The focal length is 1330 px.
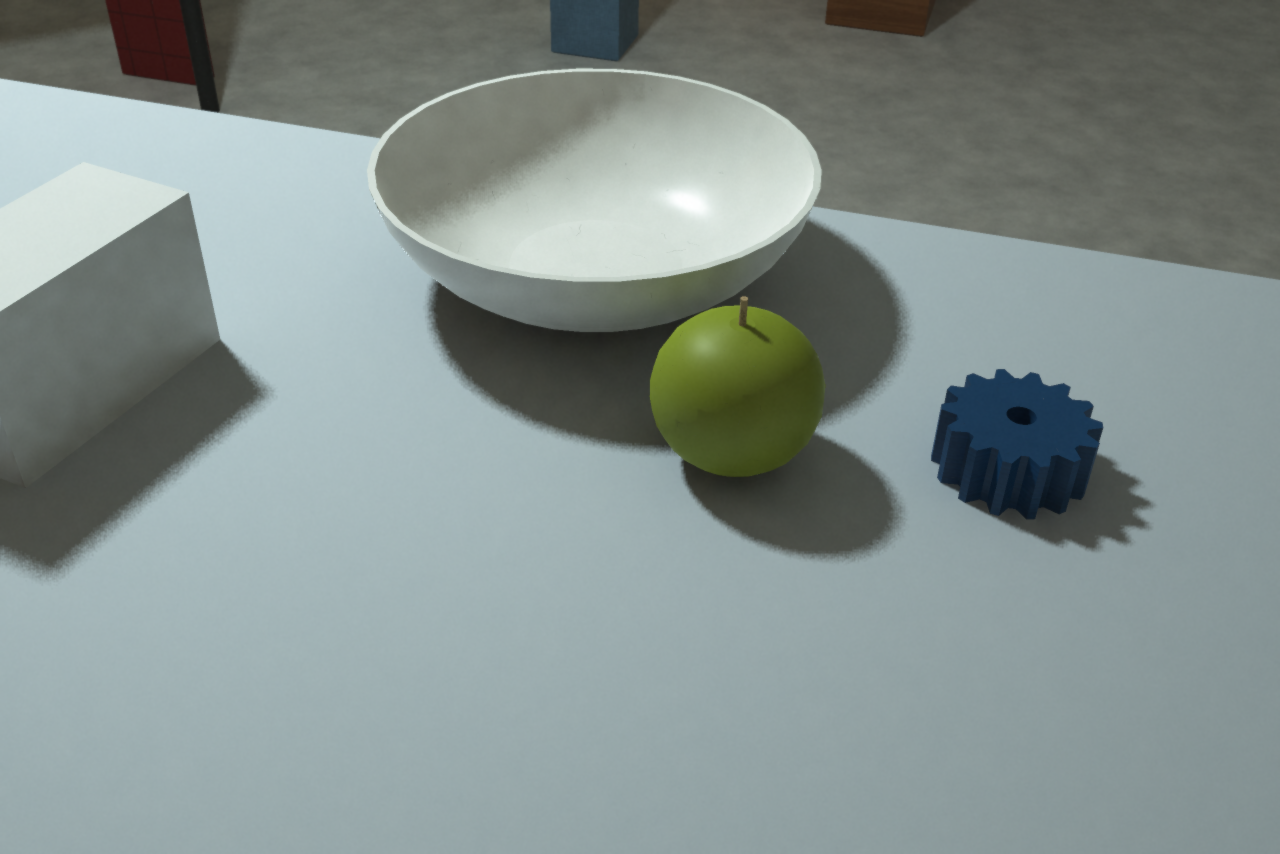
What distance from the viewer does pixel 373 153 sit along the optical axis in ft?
1.78

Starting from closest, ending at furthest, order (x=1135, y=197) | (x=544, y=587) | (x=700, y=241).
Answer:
(x=544, y=587), (x=700, y=241), (x=1135, y=197)

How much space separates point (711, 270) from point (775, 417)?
72 millimetres

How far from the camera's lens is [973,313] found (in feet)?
1.81

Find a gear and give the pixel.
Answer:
[1016,443]

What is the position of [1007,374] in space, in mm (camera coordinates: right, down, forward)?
(132, -19, 479)

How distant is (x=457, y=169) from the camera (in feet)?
1.93

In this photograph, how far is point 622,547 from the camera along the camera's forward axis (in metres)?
0.44

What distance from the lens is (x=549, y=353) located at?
20.64 inches

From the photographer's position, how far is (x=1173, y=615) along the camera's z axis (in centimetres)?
41.9

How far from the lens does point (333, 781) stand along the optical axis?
0.36 m

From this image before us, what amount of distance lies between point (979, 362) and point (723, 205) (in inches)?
5.39

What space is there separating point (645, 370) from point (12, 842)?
270mm

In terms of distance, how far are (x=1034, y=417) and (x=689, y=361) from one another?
12.4cm

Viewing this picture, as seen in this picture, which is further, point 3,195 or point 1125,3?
point 1125,3

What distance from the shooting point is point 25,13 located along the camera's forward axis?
7.791 feet

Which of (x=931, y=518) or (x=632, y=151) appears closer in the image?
(x=931, y=518)

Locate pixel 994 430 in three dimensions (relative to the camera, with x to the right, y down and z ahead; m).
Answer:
(0.120, 0.001, 0.453)
